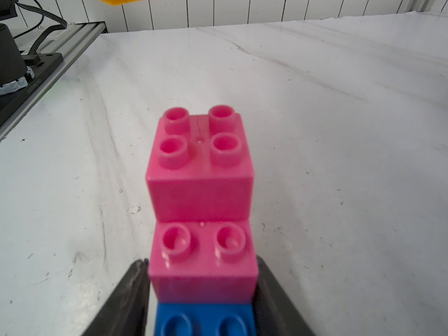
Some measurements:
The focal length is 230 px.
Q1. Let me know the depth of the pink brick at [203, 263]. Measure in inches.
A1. 2.8

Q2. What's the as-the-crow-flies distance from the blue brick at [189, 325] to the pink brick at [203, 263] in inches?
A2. 0.7

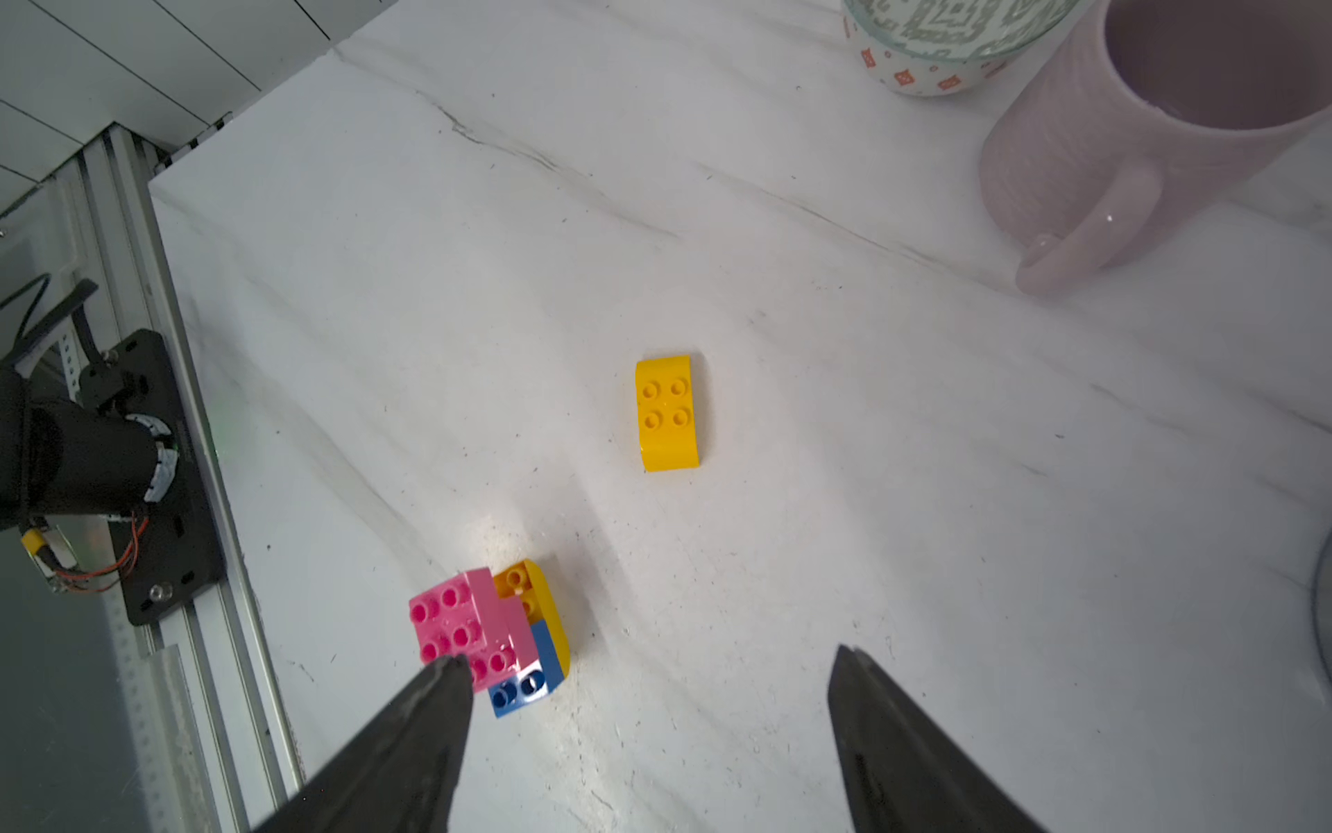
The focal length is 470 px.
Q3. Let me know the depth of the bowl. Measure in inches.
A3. 9.6

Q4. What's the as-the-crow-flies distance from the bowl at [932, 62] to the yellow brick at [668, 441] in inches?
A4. 9.1

